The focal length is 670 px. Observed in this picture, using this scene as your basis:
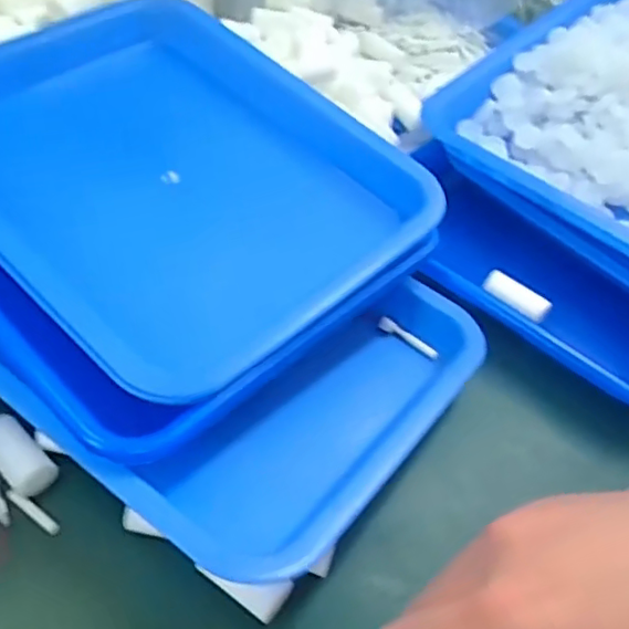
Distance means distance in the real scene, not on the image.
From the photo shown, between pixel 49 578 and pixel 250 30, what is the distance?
402mm

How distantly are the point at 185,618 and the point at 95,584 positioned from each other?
45mm

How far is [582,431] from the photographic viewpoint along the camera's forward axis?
1.255ft

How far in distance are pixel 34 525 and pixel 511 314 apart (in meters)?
0.288

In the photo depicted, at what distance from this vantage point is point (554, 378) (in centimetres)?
39.4

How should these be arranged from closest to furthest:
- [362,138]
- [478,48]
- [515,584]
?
[515,584] → [362,138] → [478,48]

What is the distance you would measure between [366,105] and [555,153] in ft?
0.465

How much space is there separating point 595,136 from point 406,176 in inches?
6.81

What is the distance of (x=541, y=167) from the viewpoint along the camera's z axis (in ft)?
1.545

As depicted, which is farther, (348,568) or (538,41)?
(538,41)

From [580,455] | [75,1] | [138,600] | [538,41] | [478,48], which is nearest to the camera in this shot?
[138,600]

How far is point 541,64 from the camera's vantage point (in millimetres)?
527

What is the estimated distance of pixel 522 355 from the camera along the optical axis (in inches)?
15.72

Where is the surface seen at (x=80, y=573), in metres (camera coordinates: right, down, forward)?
(-0.110, 0.121, 0.315)

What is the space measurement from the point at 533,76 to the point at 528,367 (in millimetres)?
260

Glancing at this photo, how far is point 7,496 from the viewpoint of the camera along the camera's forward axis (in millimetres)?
327

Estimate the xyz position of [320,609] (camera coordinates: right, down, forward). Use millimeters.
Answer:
(3, 137, 311)

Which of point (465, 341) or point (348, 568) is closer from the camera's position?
point (348, 568)

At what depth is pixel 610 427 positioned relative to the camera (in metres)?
0.383

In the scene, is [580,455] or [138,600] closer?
[138,600]

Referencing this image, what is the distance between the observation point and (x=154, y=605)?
0.309m

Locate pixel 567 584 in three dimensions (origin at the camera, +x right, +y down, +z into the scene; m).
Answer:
(0.064, 0.068, 0.168)

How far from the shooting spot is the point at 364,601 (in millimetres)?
313
